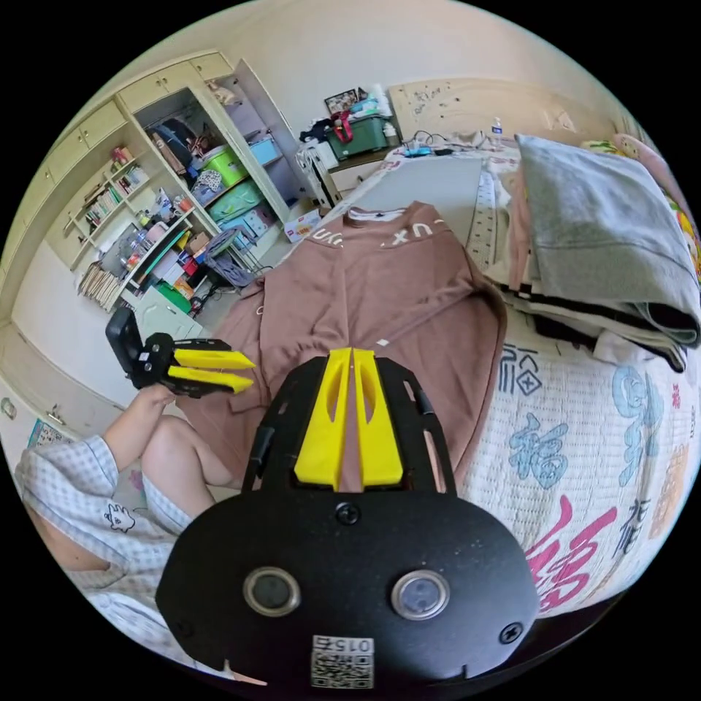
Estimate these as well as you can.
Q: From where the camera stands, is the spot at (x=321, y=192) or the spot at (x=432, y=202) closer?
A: The spot at (x=432, y=202).
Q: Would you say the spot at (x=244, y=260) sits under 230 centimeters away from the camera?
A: Yes.
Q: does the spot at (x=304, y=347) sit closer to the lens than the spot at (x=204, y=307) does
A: Yes.
